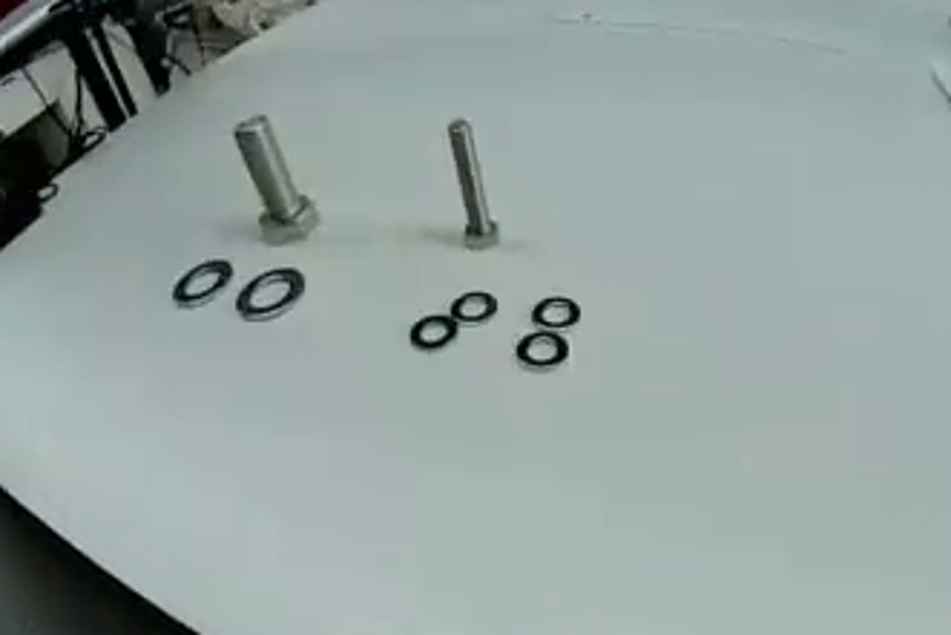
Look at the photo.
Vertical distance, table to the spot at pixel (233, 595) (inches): 0.0
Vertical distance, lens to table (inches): 6.4
